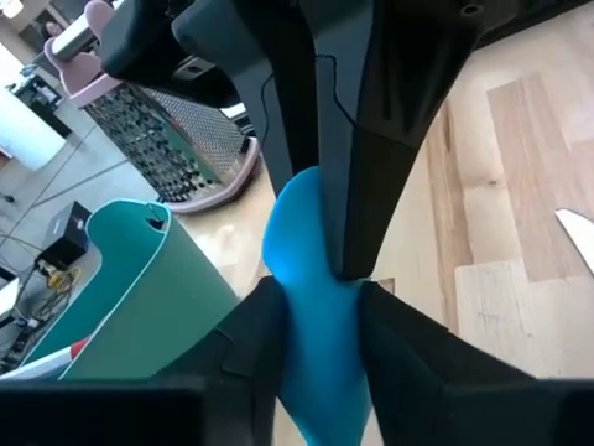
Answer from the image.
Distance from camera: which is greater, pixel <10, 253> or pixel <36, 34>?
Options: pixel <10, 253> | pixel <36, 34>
pixel <36, 34>
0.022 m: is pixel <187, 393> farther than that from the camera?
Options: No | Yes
Yes
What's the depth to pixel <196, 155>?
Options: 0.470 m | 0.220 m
0.470 m
